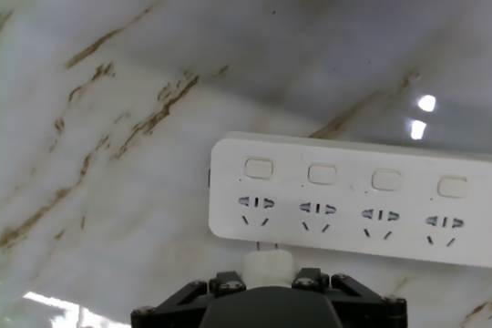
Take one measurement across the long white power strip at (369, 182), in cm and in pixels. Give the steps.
Real size ≈ 7.6 cm
Edge pixels: (363, 252), (373, 144)
Size in the image = sqrt((373 - 363)^2 + (252 - 144)^2) = 108 px
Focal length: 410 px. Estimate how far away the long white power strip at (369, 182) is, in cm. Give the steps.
Depth = focal length * real size / size in the image = 410 * 7.6 / 108 = 28.9 cm
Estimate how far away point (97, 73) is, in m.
0.291
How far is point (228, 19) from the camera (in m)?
0.274
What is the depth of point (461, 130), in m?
0.286
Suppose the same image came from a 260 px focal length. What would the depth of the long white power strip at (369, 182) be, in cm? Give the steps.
Depth = focal length * real size / size in the image = 260 * 7.6 / 108 = 18.3 cm
